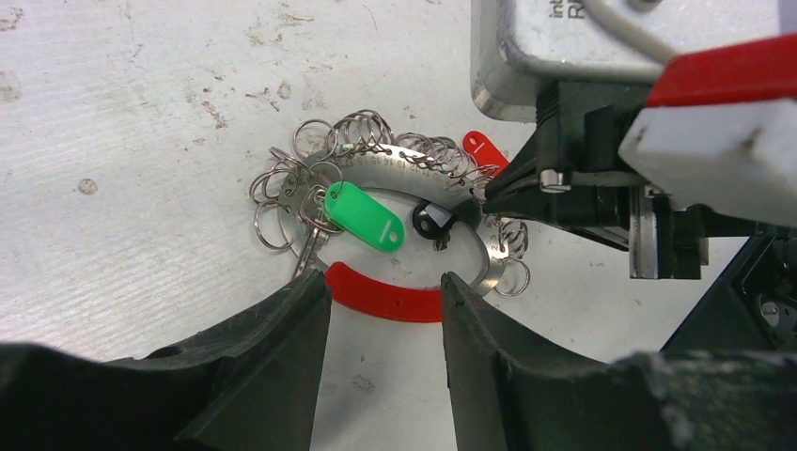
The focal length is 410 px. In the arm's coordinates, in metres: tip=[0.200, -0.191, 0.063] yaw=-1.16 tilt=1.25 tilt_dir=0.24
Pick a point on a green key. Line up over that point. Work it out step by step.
Green key: pixel (358, 213)
Going straight down, the gripper lands at: (382, 276)
Offset right in the picture: about 0.007 m, ignoring height (the point only appears left of the landing spot because of the viewpoint)
Offset up in the picture: about 0.042 m
Picture right, in the arm's axes = (cos(yaw), sin(yaw)) = (cos(-1.16), sin(-1.16)) = (0.399, -0.917)
Picture up, in the arm's axes = (-sin(yaw), cos(yaw)) = (0.917, 0.399)
Move = offset right * picture right + offset up * picture up = 0.007 * (0.399, -0.917) + 0.042 * (0.917, 0.399) = (0.041, 0.010) m
Goal = tip + move = (0.200, -0.191) + (0.041, 0.010) = (0.241, -0.181) m
Length of the move = sqrt(0.041^2 + 0.010^2) = 0.042 m
Lined up to begin with (within 0.02 m)? 0.042 >= 0.02, so no
